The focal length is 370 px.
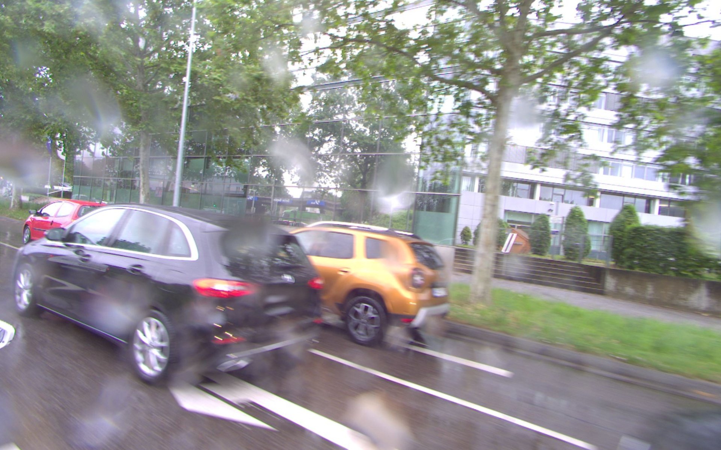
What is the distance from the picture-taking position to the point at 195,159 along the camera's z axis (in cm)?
3478

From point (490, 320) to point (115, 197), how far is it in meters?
38.8

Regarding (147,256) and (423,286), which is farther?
(423,286)

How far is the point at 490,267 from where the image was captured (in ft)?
28.2

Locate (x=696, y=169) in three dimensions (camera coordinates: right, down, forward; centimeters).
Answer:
(648, -123, 719)

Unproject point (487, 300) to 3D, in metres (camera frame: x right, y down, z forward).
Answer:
(2.93, 1.47, 8.65)

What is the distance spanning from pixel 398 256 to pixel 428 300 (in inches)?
28.9

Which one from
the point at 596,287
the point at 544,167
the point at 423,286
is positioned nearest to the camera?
the point at 423,286

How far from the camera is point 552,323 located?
6.99 m

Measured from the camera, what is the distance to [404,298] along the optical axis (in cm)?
502

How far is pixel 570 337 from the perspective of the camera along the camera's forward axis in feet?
21.1

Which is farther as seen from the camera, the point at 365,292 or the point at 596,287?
the point at 596,287

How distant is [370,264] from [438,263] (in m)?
1.28

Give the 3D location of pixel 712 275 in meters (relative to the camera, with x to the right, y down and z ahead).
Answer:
(15.09, 1.65, 15.95)

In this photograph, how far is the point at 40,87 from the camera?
16224 millimetres

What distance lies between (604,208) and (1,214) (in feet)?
155

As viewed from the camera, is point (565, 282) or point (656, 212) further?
point (656, 212)

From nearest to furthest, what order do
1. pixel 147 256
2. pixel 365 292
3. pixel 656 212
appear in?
1. pixel 147 256
2. pixel 365 292
3. pixel 656 212

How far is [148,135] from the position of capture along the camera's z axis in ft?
52.9

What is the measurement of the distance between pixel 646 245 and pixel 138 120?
21.2 metres

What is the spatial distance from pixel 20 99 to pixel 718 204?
30.6 metres

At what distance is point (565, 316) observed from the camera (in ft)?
29.4

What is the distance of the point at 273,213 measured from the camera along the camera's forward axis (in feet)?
80.4
